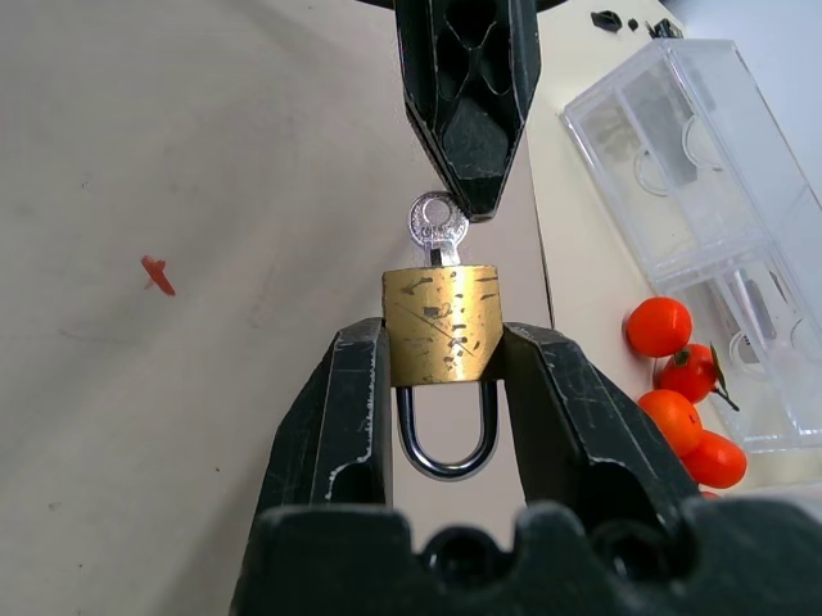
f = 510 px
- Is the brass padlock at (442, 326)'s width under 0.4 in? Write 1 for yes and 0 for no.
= 0
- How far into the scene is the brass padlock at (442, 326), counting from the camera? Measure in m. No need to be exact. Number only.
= 0.10
